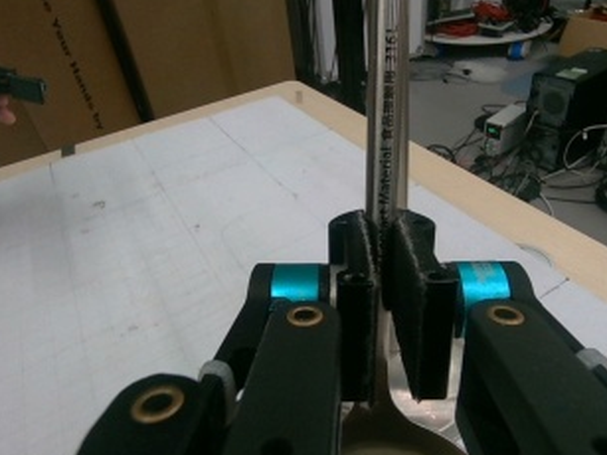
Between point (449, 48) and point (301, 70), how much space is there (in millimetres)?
1192

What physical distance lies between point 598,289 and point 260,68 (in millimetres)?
2006

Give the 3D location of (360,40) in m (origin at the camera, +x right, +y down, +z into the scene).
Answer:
(0.204, -0.657, 1.503)

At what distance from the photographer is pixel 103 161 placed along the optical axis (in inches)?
26.22

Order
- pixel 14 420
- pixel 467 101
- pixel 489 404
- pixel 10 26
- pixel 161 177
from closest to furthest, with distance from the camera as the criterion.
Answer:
pixel 489 404, pixel 14 420, pixel 161 177, pixel 10 26, pixel 467 101

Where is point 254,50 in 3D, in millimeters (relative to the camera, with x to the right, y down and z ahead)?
(-231, -843, 2072)

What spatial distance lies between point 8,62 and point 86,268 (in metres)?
1.274

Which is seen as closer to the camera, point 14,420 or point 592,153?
point 14,420

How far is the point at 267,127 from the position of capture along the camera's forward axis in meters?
0.690

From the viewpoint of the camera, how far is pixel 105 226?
524mm

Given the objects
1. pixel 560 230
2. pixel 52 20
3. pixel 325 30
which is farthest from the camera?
pixel 325 30

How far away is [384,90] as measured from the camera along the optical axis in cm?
9.1

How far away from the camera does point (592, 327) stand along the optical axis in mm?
321

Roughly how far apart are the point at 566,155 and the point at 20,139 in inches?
78.53

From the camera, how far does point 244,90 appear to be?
2.146 meters

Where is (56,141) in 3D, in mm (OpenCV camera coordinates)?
(-865, -302, 1570)

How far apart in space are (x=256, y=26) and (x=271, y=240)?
6.036ft

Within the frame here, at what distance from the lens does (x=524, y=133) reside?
1628 mm

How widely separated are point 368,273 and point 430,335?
1.5cm

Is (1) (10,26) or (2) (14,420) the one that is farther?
(1) (10,26)

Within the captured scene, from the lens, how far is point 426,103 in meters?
2.246

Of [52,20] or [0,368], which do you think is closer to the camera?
[0,368]

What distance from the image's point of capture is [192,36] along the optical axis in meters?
1.909
